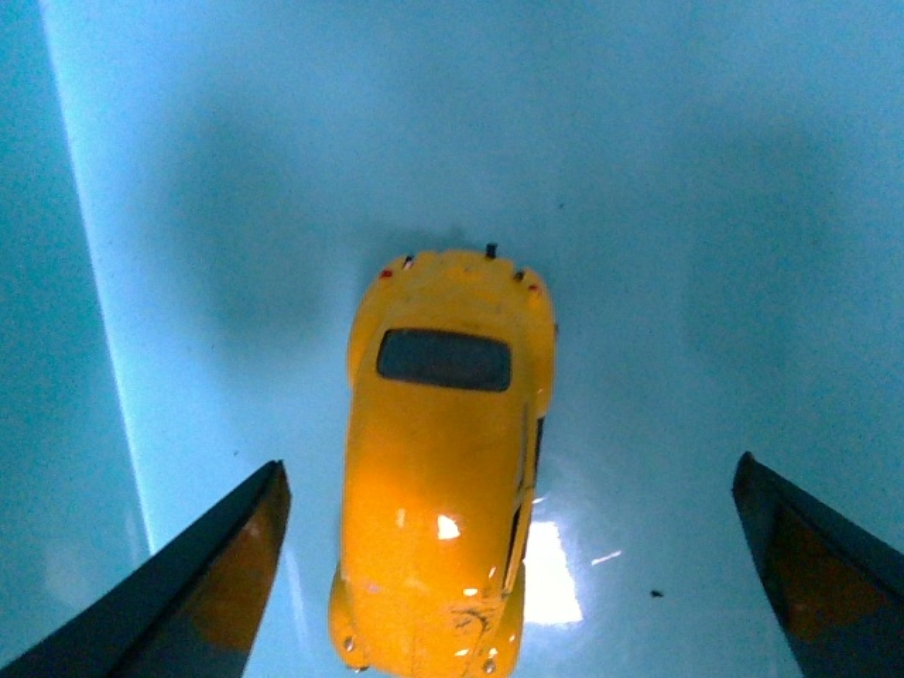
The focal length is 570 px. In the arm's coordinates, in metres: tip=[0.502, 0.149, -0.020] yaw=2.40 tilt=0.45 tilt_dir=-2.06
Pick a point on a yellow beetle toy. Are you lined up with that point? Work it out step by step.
Yellow beetle toy: pixel (445, 452)
Going straight down, the gripper lands at: (500, 465)
Offset right in the picture ~ -0.010 m
Offset up in the picture ~ 0.003 m
Picture right, in the arm's axes = (cos(yaw), sin(yaw)) = (cos(2.40), sin(2.40)) = (-0.737, 0.675)
Picture up, in the arm's axes = (-sin(yaw), cos(yaw)) = (-0.675, -0.737)
Move = offset right * picture right + offset up * picture up = -0.010 * (-0.737, 0.675) + 0.003 * (-0.675, -0.737) = (0.005, -0.009) m
New position = tip + move = (0.502, 0.149) + (0.005, -0.009) = (0.507, 0.140) m
Distance to move = sqrt(0.005**2 + (-0.009)**2) = 0.010 m
Lined up (within 0.02 m)? 0.010 < 0.02, so yes
